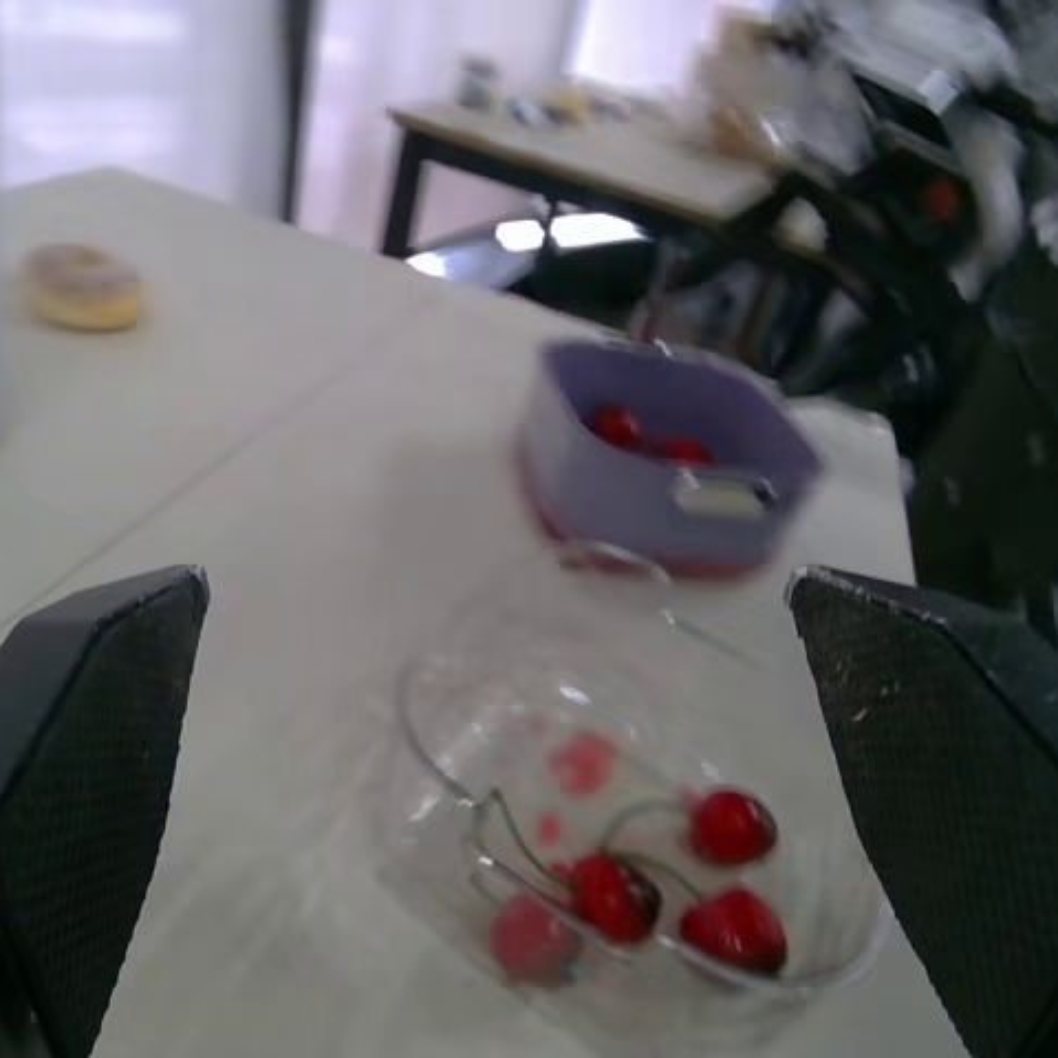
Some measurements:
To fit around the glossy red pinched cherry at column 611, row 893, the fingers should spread 1.2in.
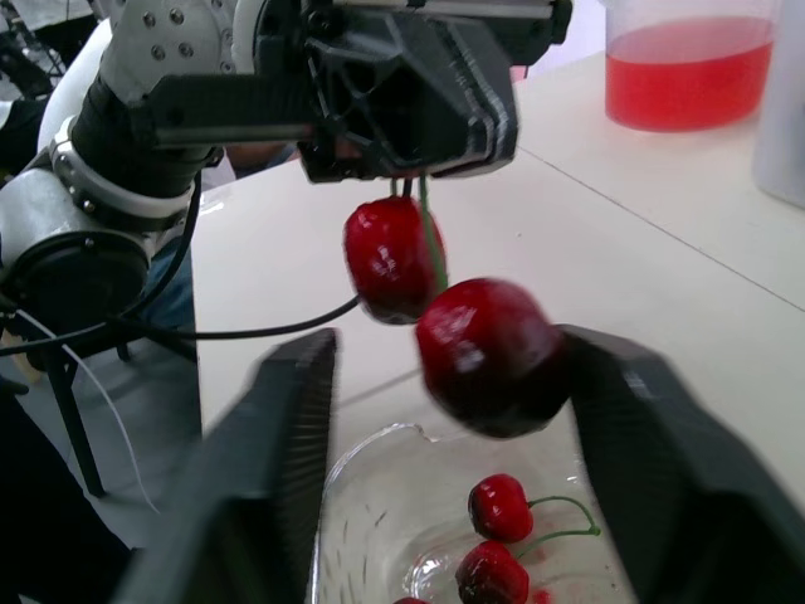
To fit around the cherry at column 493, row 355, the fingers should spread 1.0in.
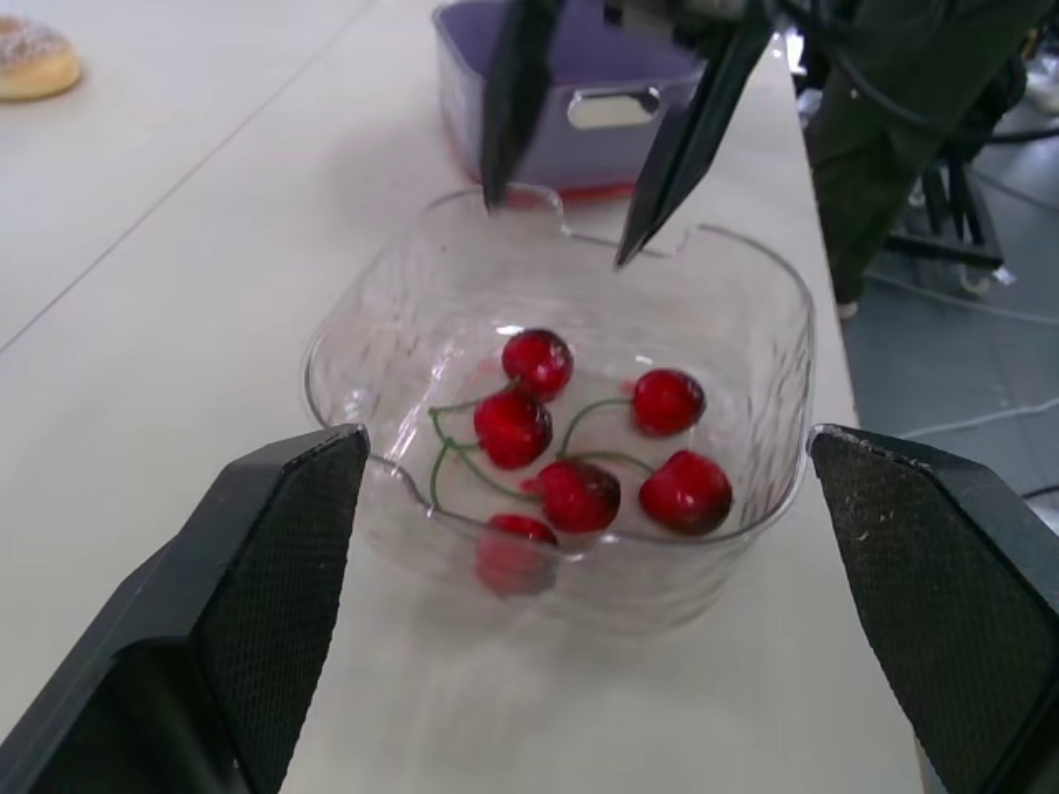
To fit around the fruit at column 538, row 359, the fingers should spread 1.3in.
